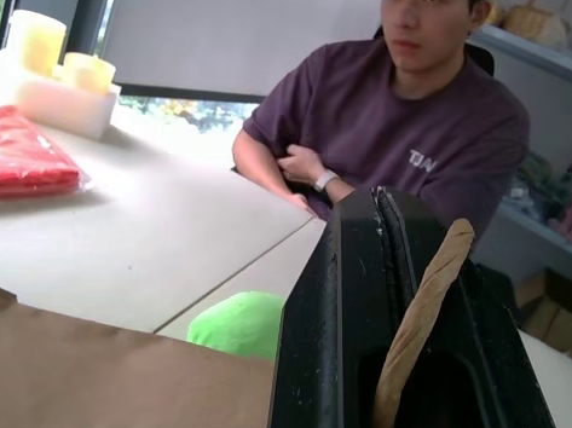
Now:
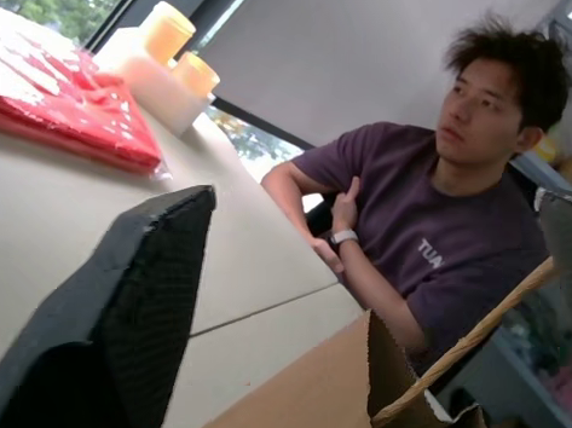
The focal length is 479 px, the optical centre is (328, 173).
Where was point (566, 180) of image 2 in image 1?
[515, 35]
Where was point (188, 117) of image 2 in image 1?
[99, 118]
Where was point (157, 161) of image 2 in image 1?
[75, 174]
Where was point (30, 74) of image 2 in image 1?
out of view
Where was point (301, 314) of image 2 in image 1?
[277, 263]
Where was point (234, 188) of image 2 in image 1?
[178, 169]
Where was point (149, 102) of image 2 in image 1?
[53, 118]
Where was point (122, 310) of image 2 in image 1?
on the gripper
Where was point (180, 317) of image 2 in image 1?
on the gripper
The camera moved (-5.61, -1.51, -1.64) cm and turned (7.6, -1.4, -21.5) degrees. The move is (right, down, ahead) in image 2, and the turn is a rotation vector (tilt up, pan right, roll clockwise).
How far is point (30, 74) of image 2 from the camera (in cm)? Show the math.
Match in image 1: out of view, so can't triangulate
Depth by eye: about 40.5 cm
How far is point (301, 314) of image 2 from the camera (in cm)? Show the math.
Match in image 1: (277, 263)
Lens distortion: small
Without the rotation = (277, 263) rotated by (-7.6, 1.4, 21.5) degrees = (245, 305)
Shift in x = 245 - 301 = -56 px
Pixels from centre = 245 - 328 = -83 px
Depth = (focal length * move right - pixels from centre * move ahead) / shift = (479 * (-5.61) - (-83) * (-1.64)) / (-56) = (-2687.19 - 136.12) / (-56) = -2823.31 / (-56) = 50.4 cm
